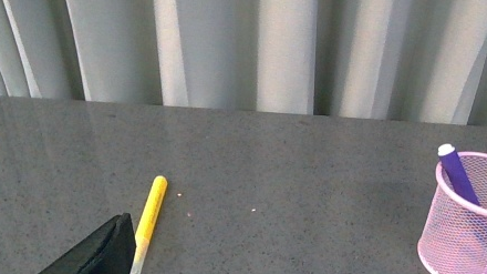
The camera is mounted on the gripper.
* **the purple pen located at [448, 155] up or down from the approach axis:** down
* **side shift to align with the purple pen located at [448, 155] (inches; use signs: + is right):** 6
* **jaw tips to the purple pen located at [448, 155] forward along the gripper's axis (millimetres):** 244
